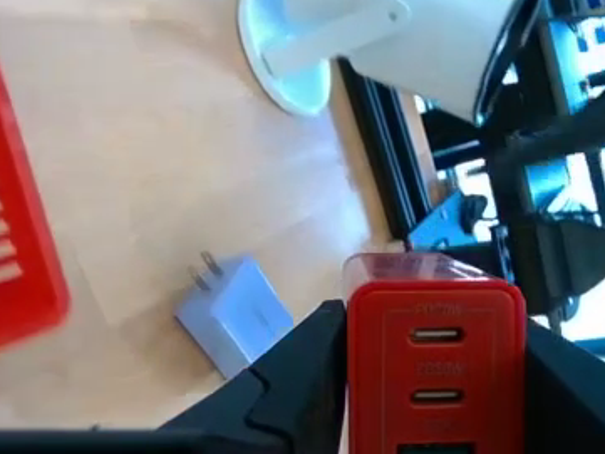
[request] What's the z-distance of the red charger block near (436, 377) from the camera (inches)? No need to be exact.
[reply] 3 inches.
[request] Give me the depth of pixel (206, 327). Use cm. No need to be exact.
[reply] 28 centimeters.
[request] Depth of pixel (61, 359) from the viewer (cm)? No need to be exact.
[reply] 23 centimeters.
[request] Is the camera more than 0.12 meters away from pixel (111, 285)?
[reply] Yep.
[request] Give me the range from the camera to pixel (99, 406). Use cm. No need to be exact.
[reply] 24 centimeters.
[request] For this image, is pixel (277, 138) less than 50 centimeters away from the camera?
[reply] Yep.
